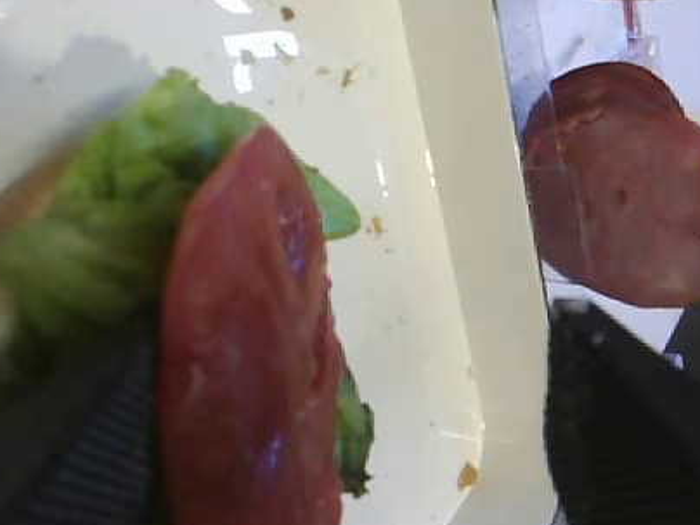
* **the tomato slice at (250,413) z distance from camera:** 5 inches
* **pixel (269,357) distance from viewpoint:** 5 inches
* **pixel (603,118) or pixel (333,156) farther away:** Pixel (603,118)
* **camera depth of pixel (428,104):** 9 inches
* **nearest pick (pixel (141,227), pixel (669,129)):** Pixel (141,227)
